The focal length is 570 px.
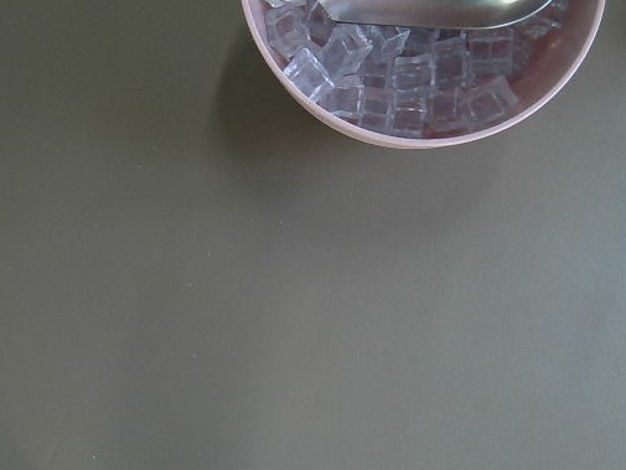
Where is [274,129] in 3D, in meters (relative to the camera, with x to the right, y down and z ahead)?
(-0.027, -0.074, 0.402)

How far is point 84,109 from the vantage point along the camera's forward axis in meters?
0.40

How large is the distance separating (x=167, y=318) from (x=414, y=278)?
17.1 centimetres

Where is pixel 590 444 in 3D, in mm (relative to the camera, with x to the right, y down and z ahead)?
(186, 141, 390)

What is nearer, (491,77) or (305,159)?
(491,77)

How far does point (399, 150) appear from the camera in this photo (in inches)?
15.92

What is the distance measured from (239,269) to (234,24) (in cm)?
17.4

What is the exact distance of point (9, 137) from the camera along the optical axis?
394 millimetres

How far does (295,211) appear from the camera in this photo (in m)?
0.40

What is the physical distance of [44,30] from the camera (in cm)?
40.2

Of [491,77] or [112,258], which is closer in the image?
[491,77]

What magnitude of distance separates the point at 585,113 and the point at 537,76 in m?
0.09

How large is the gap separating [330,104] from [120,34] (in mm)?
172

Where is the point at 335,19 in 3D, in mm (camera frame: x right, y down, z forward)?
(13, -127, 343)

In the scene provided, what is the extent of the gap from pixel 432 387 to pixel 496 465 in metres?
0.07

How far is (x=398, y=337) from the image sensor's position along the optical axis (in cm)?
39.2

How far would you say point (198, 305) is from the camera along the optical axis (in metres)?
0.39

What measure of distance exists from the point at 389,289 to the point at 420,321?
0.099 ft

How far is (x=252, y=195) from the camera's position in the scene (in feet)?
1.30

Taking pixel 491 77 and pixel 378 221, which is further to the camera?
pixel 378 221

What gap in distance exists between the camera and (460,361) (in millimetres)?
392
